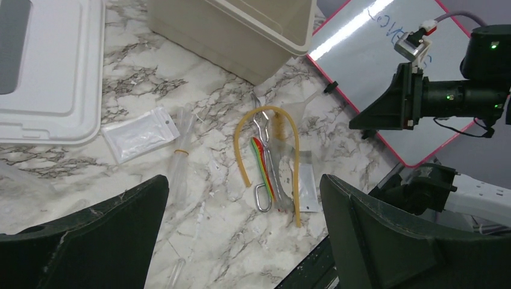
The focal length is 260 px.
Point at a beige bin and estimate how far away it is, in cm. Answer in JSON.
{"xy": [247, 34], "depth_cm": 41.9}
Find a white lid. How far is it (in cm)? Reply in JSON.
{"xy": [50, 109], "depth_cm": 34.0}
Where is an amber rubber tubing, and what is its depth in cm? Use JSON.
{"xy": [269, 108], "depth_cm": 51.0}
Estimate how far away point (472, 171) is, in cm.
72.2
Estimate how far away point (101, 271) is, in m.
0.083
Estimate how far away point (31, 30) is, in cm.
36.7
